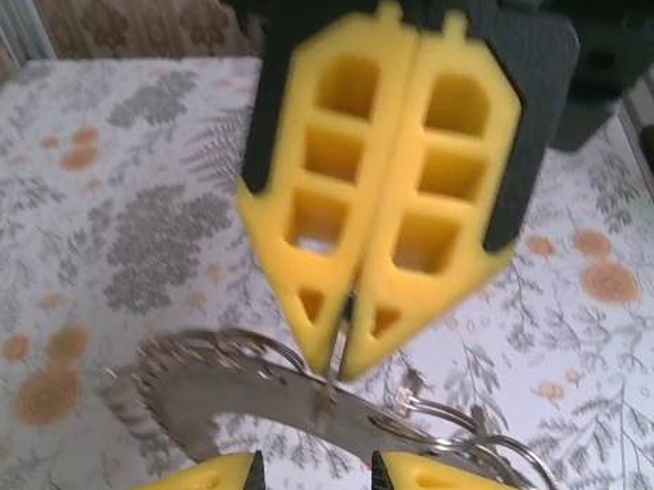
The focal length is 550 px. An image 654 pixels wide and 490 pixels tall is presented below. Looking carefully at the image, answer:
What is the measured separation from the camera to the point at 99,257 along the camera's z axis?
0.45 m

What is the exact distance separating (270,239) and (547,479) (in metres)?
0.26

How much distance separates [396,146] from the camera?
0.10m

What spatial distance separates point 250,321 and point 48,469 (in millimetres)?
159

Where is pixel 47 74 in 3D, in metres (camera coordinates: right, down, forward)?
(-0.358, -0.218, 0.700)

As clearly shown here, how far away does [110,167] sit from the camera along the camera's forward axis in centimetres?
54.4

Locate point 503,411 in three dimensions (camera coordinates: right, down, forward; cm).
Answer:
(10.7, 10.2, 33.2)

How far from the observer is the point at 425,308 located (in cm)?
9.9

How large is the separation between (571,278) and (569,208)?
8.0 cm

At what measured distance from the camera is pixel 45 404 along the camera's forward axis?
1.159 feet

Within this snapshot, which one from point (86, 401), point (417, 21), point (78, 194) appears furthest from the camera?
point (78, 194)

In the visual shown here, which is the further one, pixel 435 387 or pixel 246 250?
pixel 246 250

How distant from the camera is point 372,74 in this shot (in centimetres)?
10.0

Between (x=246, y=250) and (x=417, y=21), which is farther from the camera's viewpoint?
(x=246, y=250)

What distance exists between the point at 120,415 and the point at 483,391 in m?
0.23

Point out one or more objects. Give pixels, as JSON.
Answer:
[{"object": "keyring", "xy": [249, 391]}]

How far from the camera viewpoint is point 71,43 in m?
0.78

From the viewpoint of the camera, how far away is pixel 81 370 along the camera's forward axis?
371 mm
